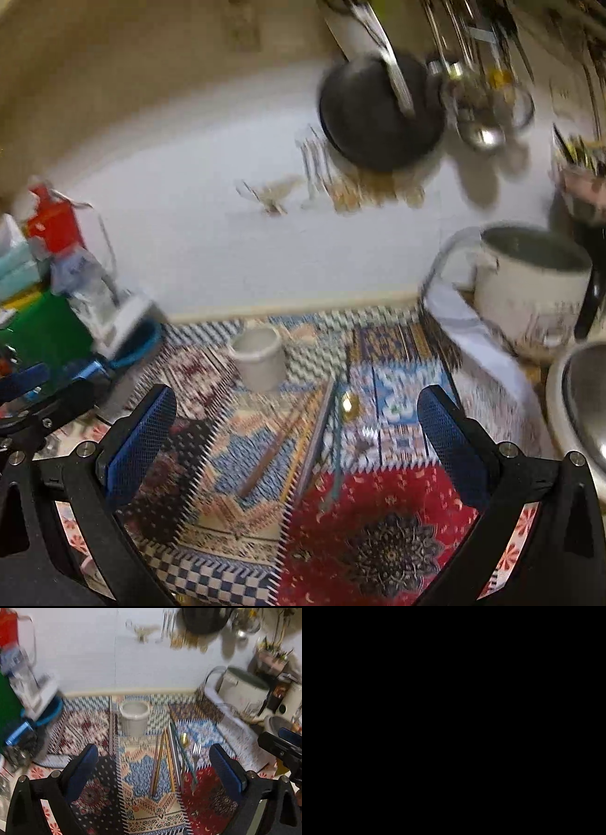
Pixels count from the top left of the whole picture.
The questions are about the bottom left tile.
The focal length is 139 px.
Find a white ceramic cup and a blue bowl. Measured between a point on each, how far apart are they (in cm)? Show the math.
White ceramic cup: pixel (134, 717), depth ~ 37.9 cm
Blue bowl: pixel (48, 712), depth ~ 39.2 cm
Offset across the image ~ 32.8 cm
Depth offset = 39.2 - 37.9 = 1.3 cm
Straight-line distance = sqrt(offset across the image**2 + depth offset**2) = sqrt(32.8**2 + 1.3**2) = 32.8 cm
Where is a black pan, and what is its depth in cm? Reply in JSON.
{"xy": [203, 610], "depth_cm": 38.1}
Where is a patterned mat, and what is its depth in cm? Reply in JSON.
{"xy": [153, 816], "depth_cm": 24.1}
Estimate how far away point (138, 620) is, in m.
0.42
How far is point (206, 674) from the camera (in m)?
0.65
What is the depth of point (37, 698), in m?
0.29
